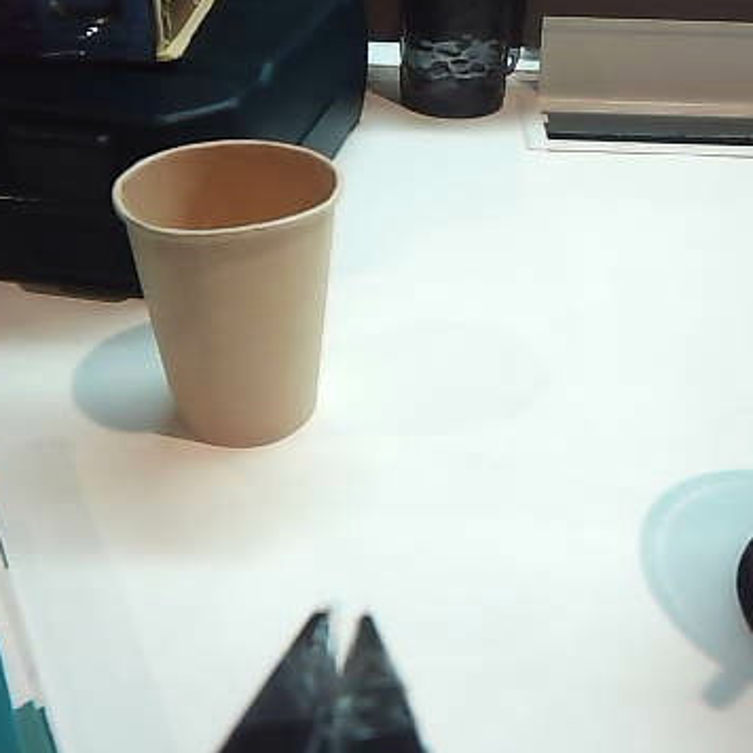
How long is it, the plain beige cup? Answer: about 4.3 inches
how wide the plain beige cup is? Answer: about 2.4 inches
